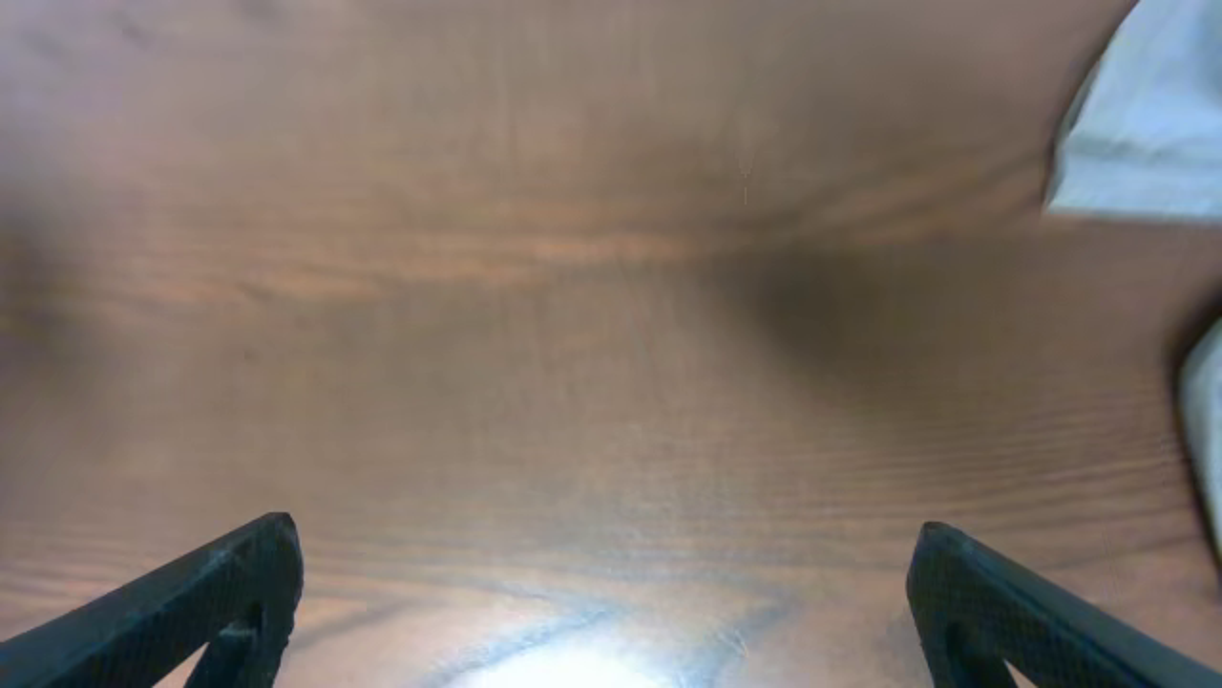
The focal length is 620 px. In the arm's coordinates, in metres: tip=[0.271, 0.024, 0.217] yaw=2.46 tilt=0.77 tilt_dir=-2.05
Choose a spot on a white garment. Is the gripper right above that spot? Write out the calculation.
White garment: at (1138, 151)
Going straight down, the gripper lands at: (697, 554)
Offset right in the picture ≈ 0.223 m
Offset up in the picture ≈ 0.186 m
Picture right, in the arm's axes = (cos(yaw), sin(yaw)) = (cos(2.46), sin(2.46)) = (-0.777, 0.630)
Picture up, in the arm's axes = (-sin(yaw), cos(yaw)) = (-0.630, -0.777)
Move = offset right × picture right + offset up × picture up = 0.223 × (-0.777, 0.630) + 0.186 × (-0.630, -0.777) = (-0.290, -0.004) m
New position = tip + move = (0.271, 0.024) + (-0.290, -0.004) = (-0.019, 0.020) m
Length of the move = √((-0.290)² + (-0.004)²) = 0.290 m
Lined up (within 0.02 m)? 0.290 ≥ 0.02, so no
